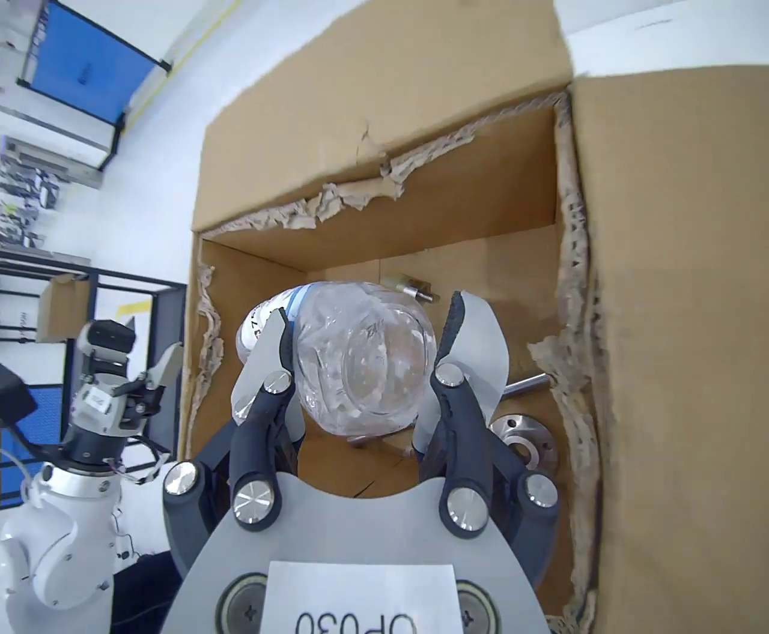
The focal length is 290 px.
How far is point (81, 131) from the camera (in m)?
2.985
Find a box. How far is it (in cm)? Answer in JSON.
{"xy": [62, 309], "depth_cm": 91.1}
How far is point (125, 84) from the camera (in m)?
2.804
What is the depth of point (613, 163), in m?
0.105
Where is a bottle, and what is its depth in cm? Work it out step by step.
Pixel: (364, 342)
Edges: (336, 282), (336, 433)
Span in pixels = 433 − 282 = 151 px
Actual span ≈ 6.5 cm
Distance = focal length × actual span / span in pixels = 290 × 6.5 / 151 = 12.5 cm
